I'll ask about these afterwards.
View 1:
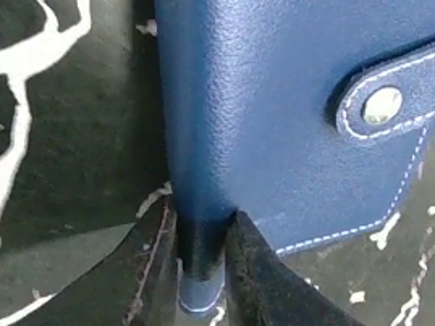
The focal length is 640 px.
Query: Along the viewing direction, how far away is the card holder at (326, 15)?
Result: 11.4 cm
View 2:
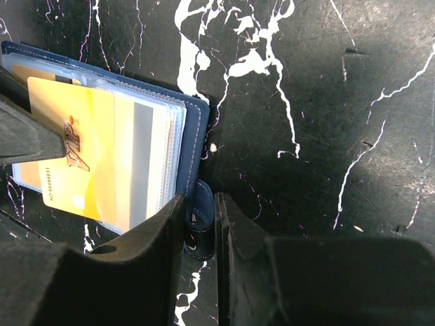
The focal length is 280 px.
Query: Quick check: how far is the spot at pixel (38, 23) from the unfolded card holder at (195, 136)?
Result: 12.9 cm
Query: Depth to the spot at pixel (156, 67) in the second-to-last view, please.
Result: 12.6 cm
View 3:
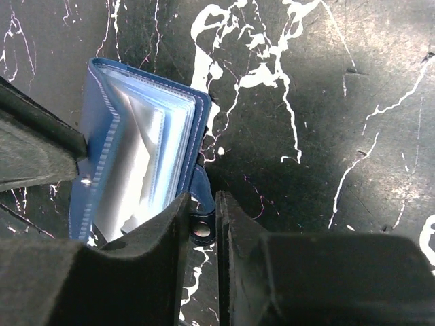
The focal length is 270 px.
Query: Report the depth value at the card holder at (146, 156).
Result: 15.0 cm
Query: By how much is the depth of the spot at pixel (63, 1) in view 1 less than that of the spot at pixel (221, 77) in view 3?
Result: 3.2 cm
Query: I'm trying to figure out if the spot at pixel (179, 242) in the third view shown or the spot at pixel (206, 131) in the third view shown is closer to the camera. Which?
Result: the spot at pixel (179, 242) in the third view shown
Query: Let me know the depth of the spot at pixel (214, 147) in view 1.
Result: 12.4 cm
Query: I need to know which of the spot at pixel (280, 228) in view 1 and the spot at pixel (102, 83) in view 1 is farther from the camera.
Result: the spot at pixel (280, 228) in view 1
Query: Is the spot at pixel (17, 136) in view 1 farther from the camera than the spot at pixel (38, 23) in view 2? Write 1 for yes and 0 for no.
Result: 0
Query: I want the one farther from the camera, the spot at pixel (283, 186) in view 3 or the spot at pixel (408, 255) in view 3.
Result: the spot at pixel (283, 186) in view 3
